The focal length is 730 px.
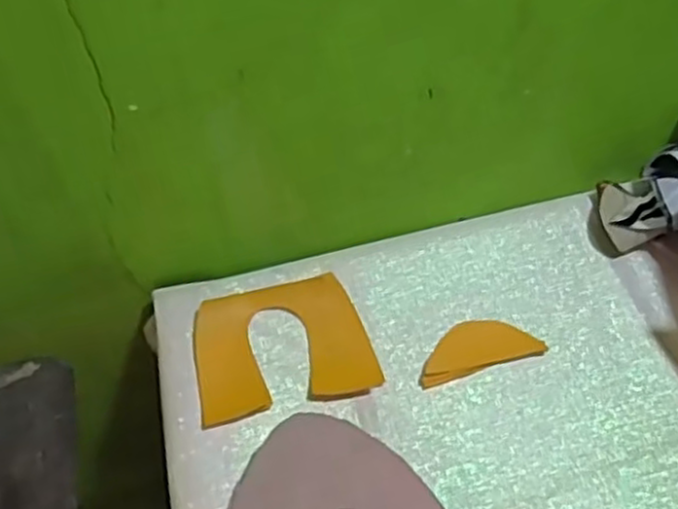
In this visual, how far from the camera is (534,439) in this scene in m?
0.585

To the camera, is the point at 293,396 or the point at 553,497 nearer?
the point at 553,497

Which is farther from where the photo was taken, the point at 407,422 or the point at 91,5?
the point at 407,422

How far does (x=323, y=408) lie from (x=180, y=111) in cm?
26.2

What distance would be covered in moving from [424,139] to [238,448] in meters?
0.295

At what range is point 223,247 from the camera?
68.9cm

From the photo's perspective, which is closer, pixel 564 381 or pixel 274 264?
pixel 564 381

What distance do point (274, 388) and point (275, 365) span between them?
0.075ft

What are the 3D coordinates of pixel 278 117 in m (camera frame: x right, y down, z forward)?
(-0.046, -0.107, 0.579)

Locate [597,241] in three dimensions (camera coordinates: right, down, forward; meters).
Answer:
(0.250, -0.012, 0.690)

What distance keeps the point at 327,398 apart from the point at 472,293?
166 mm

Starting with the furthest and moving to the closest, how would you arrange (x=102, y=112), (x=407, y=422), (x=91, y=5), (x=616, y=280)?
(x=616, y=280) > (x=407, y=422) > (x=102, y=112) > (x=91, y=5)

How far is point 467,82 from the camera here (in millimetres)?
590

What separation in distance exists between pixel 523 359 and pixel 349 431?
0.536 ft

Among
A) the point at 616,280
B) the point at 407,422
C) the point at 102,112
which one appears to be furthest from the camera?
the point at 616,280

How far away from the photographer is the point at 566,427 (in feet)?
1.936

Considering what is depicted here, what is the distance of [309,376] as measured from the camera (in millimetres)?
636

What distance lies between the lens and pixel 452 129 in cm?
62.6

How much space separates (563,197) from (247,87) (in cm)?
36.2

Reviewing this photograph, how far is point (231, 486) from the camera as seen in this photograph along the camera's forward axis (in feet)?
1.879

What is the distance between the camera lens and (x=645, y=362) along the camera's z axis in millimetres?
616

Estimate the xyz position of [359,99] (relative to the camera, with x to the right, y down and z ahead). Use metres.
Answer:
(0.017, -0.123, 0.582)

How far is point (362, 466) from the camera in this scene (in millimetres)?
581
